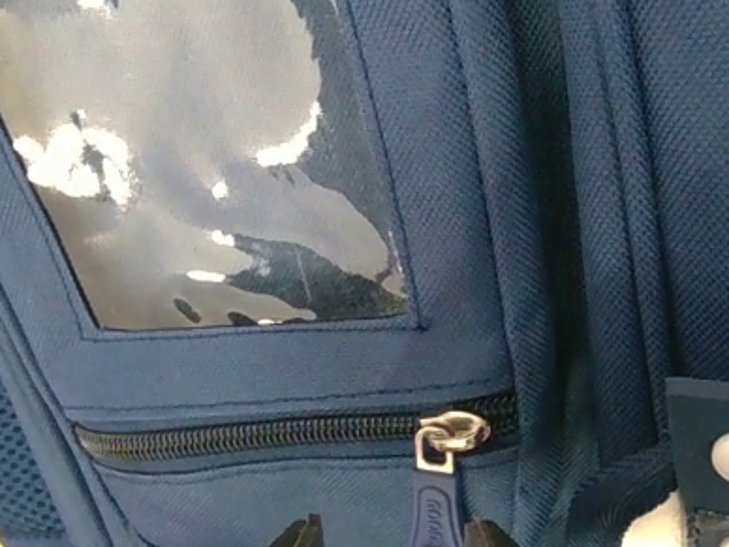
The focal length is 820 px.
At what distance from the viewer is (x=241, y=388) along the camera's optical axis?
6.68 inches

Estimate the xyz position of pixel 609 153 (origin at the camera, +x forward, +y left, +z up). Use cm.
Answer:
(12.3, -3.7, 1.8)

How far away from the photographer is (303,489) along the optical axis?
0.175 m

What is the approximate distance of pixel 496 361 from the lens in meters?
0.146

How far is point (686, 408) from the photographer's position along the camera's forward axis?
0.104 m

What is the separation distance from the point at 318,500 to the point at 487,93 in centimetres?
9.5

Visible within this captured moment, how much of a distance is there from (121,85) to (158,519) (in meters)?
0.104

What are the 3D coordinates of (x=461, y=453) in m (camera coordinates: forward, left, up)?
(0.155, -0.019, -0.035)

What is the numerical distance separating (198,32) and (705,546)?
122 mm

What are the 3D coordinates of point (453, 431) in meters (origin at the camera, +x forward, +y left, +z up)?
(0.153, -0.017, -0.030)

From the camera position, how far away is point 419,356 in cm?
15.1

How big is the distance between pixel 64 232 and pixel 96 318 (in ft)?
0.064

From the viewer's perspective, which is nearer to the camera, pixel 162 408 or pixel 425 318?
pixel 425 318

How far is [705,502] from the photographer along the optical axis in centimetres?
11.9

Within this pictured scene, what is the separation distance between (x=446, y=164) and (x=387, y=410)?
0.050 metres

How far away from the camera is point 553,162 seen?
0.438 feet

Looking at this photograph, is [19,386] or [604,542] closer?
[604,542]

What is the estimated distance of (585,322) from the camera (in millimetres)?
141

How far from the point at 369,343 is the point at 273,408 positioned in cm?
2.8

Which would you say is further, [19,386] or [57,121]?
[19,386]

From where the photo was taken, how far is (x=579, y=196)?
13.0cm

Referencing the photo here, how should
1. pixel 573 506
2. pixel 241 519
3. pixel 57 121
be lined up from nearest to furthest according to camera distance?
pixel 573 506
pixel 57 121
pixel 241 519

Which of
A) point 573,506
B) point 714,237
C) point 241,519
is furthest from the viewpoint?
point 241,519
